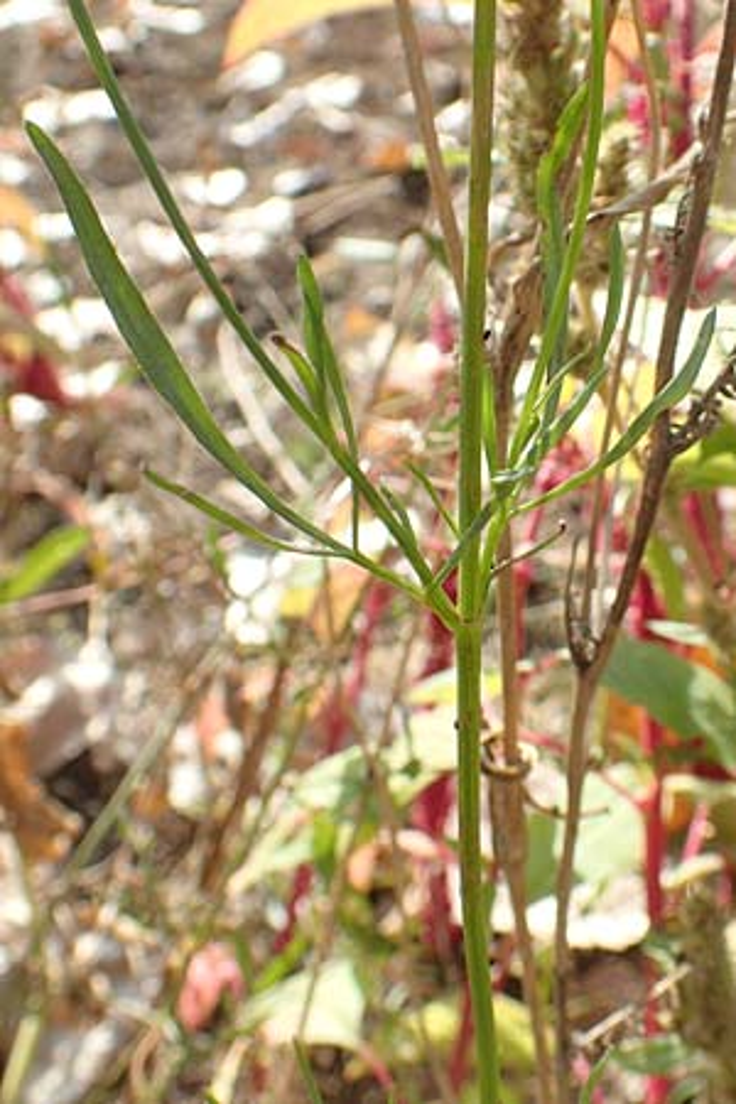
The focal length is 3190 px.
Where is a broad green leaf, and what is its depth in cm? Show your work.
Pixel: (155, 339)
Opposite edges: (28, 128), (337, 550)
Apparent size = √((337 - 28)² + (550 - 128)²) = 523 px
True size ≈ 6.0 cm
Distance = focal length · true size / apparent size = 3190 · 6.0 / 523 = 36.6 cm
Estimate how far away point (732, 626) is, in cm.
49.2
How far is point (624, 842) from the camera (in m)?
0.534
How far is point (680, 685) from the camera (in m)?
0.507
